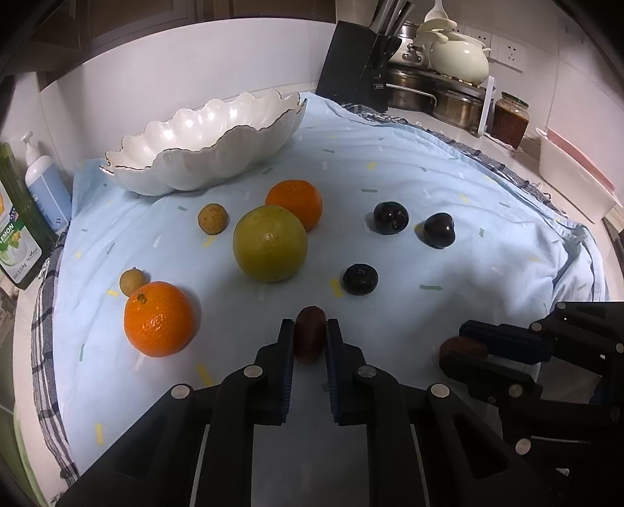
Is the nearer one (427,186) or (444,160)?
(427,186)

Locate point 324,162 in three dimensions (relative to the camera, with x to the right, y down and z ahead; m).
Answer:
(0.018, -0.122, 0.265)

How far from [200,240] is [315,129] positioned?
278 millimetres

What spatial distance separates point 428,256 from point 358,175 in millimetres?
123

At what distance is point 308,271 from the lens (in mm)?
161

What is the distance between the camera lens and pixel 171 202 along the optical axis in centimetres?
22.5

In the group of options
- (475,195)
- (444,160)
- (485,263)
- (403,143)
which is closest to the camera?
(485,263)

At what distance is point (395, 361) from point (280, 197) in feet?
0.435

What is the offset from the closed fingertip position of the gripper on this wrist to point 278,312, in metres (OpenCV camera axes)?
(-0.018, -0.006, 0.011)

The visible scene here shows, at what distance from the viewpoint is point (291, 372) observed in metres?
0.089

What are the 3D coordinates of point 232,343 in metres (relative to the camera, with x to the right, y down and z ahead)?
(-0.044, 0.045, 0.129)

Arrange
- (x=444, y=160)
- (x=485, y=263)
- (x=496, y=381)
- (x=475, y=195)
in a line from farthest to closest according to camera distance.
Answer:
(x=444, y=160) > (x=475, y=195) > (x=485, y=263) > (x=496, y=381)

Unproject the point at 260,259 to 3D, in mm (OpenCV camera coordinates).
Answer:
(-28, -3, 136)

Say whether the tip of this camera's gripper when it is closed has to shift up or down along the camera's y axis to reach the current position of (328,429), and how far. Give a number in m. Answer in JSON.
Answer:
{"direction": "down", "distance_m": 0.044}

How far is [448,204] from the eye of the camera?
0.208 m

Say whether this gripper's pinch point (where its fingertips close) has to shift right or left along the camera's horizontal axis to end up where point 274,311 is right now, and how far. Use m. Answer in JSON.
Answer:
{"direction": "left", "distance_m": 0.021}

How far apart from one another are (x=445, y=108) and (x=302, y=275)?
0.607 metres

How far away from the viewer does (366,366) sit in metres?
0.081

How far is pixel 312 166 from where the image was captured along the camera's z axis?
0.257 metres

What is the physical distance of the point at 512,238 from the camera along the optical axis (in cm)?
17.2

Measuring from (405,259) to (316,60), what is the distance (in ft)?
1.994

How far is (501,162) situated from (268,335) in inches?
19.89

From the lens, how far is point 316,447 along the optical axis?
8.9 cm

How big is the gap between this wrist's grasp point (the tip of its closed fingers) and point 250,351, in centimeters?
3.6

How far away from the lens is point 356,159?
0.879 feet

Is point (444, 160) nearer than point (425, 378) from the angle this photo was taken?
No
